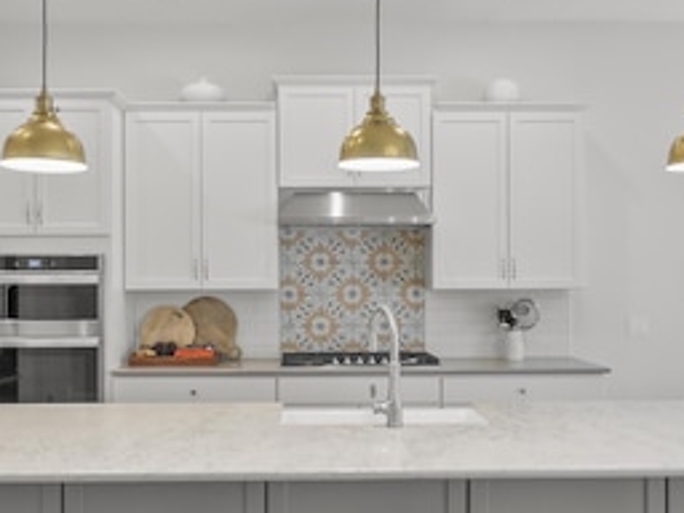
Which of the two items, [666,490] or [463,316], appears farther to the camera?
[463,316]

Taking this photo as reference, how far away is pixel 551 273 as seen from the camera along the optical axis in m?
4.83

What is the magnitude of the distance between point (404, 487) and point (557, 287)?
9.15 ft

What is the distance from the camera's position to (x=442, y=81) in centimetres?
520

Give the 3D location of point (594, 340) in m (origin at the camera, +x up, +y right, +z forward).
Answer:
(-0.54, 1.57, 5.18)

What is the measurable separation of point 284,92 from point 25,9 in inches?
62.8

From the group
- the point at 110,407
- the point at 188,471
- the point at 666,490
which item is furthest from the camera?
the point at 110,407

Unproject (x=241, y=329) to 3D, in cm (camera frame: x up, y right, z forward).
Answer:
(-46, -62, 504)

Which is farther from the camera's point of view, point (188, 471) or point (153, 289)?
point (153, 289)

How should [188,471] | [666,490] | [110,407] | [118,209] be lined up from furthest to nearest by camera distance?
[118,209]
[110,407]
[666,490]
[188,471]

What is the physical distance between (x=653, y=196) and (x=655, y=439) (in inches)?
123

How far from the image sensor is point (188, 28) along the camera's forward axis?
16.9 feet

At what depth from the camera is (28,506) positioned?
2302 mm

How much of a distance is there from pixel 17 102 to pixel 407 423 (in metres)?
3.00

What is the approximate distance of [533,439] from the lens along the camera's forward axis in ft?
8.00

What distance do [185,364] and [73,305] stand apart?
0.68 meters

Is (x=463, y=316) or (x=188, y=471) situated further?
(x=463, y=316)

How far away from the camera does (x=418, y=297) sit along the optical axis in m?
5.10

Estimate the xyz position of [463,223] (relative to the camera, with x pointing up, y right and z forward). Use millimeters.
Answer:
(183, 696, 4819)

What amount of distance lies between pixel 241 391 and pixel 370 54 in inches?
88.9

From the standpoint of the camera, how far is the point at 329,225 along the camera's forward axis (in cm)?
495

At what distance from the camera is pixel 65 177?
14.7 feet

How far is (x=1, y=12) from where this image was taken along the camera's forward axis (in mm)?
4854
